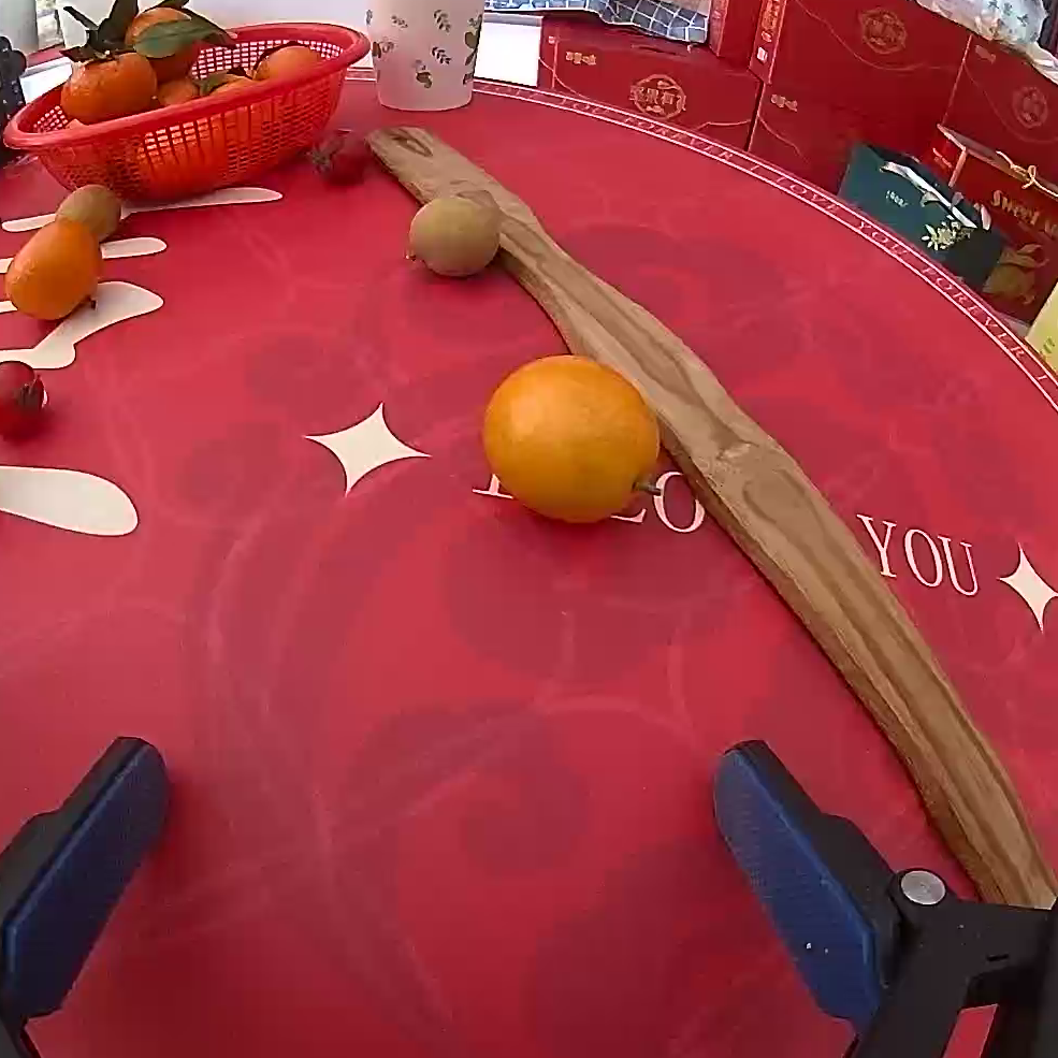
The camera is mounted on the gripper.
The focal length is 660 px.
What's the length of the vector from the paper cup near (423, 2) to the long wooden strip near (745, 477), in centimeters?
About 27.7 cm.

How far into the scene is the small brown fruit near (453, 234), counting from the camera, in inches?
About 7.1 in from the camera.

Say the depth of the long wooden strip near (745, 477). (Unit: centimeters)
14.3 cm from the camera.

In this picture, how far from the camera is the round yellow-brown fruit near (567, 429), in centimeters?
The camera is 12.3 cm from the round yellow-brown fruit near (567, 429).

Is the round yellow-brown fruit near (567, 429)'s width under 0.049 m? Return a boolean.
true

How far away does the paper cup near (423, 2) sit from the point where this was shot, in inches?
9.3 in from the camera.

